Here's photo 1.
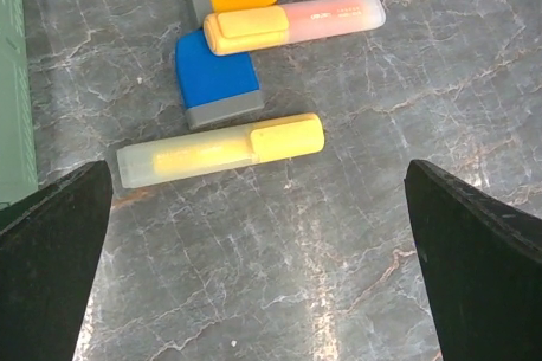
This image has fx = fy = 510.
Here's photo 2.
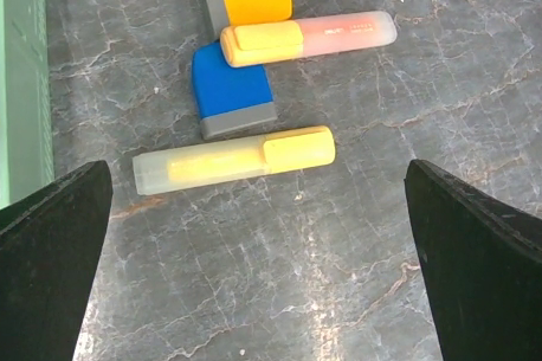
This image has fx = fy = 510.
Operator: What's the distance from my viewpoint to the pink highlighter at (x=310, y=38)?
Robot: About 299 mm
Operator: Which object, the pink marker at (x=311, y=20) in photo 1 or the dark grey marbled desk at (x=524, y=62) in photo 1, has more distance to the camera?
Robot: The dark grey marbled desk
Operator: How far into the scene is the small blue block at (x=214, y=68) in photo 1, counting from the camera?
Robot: About 284 mm
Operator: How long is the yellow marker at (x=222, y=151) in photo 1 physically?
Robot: About 117 mm
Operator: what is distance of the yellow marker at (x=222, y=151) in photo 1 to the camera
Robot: About 286 mm
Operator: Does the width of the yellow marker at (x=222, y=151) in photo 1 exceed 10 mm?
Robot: Yes
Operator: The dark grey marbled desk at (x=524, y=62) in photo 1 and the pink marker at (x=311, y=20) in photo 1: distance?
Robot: About 165 mm
